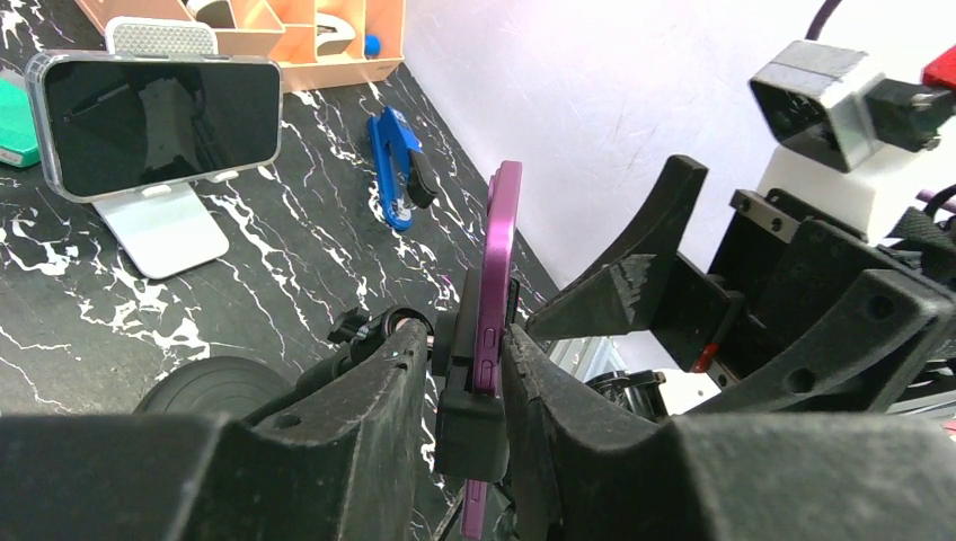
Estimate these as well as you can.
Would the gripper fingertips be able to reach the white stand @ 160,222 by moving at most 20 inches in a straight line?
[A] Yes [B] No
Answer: [A] Yes
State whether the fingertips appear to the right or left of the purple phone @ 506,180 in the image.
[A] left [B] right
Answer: [A] left
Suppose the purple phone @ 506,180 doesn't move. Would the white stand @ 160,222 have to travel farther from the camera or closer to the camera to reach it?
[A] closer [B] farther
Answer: [A] closer
